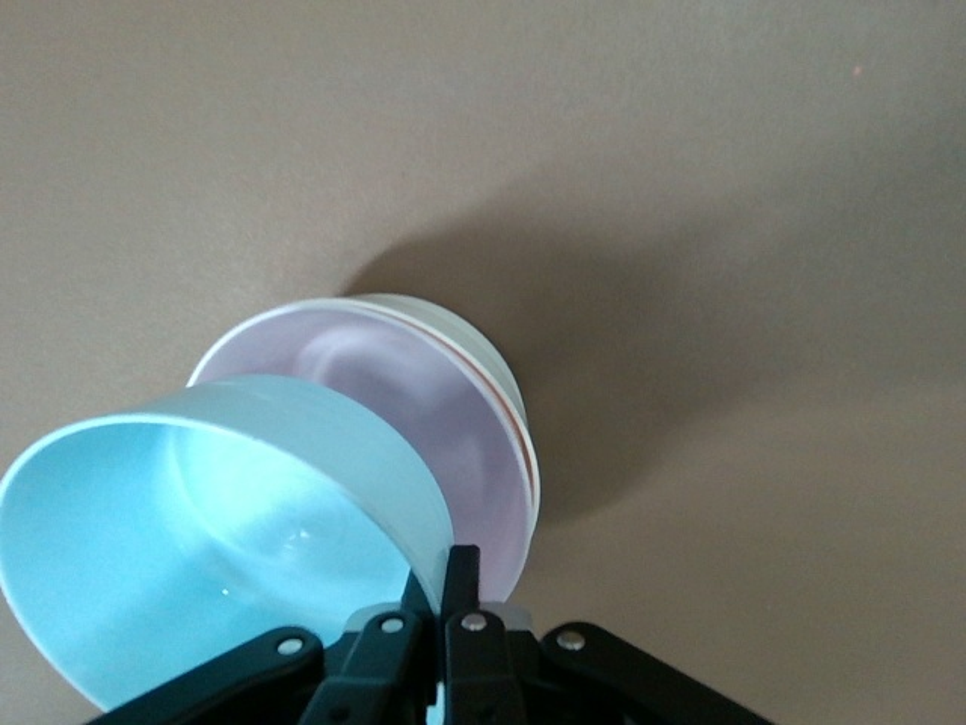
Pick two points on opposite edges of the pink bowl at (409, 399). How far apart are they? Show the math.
Physical size ≈ 11.7 cm
Opposite edges: (271, 311), (538, 507)
Apparent size = √((538 − 271)² + (507 − 311)²) = 331 px
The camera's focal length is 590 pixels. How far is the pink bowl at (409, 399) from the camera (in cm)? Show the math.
Distance = focal length × physical size / apparent size = 590 × 11.7 / 331 = 20.9 cm
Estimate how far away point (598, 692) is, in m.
0.098
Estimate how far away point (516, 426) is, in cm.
19.9
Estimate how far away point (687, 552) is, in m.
0.232
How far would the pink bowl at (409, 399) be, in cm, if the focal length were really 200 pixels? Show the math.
Distance = focal length × physical size / apparent size = 200 × 11.7 / 331 = 7.1 cm
